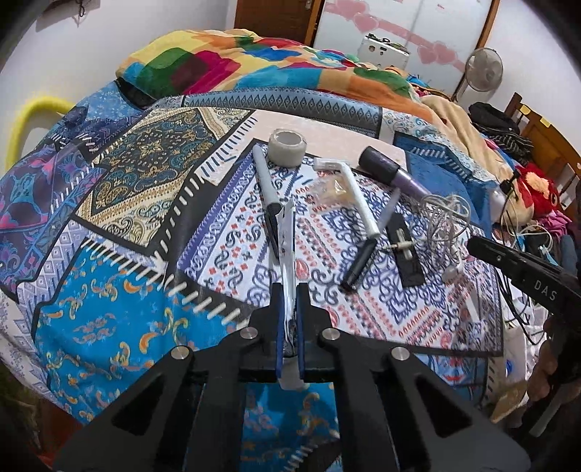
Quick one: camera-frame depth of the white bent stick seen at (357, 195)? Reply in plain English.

Looking through the camera, the white bent stick seen at (357, 195) is about 17.0 cm away.

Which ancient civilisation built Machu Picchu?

The Inca

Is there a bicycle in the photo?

No, there is no bicycle in the photo.

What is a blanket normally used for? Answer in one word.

Warmth

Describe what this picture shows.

A black gripper reaches over a patterned cloth with several small items scattered on it, with a colourful blanket behind them and a person's hand at the right.

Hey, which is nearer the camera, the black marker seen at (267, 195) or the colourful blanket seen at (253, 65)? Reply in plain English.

Between the black marker seen at (267, 195) and the colourful blanket seen at (253, 65), the one closer to the camera is the black marker.

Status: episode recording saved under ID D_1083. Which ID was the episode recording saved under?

The episode recording was saved under ID D_1083.

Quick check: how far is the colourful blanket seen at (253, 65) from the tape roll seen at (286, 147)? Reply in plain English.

Measured point to point, the colourful blanket seen at (253, 65) and the tape roll seen at (286, 147) are 37.3 cm apart.

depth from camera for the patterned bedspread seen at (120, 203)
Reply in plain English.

From the lens, the patterned bedspread seen at (120, 203) is about 15.6 cm away.

